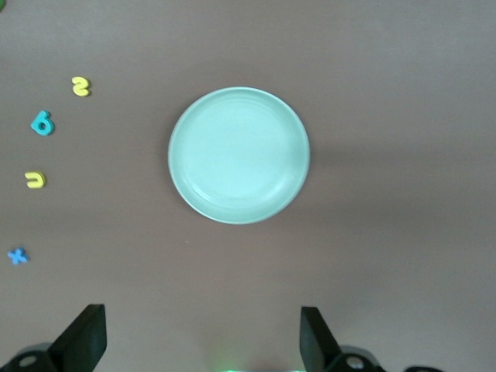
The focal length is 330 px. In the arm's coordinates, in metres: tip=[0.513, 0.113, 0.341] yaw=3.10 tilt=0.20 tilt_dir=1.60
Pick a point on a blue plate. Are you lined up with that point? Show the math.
Blue plate: pixel (239, 144)
Going straight down, the gripper lands at: (214, 162)
Offset right in the image ≈ 0.038 m
Offset up in the image ≈ 0.025 m
Image right, in the arm's axes = (cos(yaw), sin(yaw)) = (cos(3.10), sin(3.10)) = (-0.999, 0.042)
Image up, in the arm's axes = (-sin(yaw), cos(yaw)) = (-0.042, -0.999)
Move = offset right × image right + offset up × image up = 0.038 × (-0.999, 0.042) + 0.025 × (-0.042, -0.999) = (-0.039, -0.023) m
Goal = tip + move = (0.513, 0.113) + (-0.039, -0.023) = (0.474, 0.090) m
Length of the move = √((-0.039)² + (-0.023)²) = 0.045 m
Lined up (within 0.02 m)? 0.045 ≥ 0.02, so no
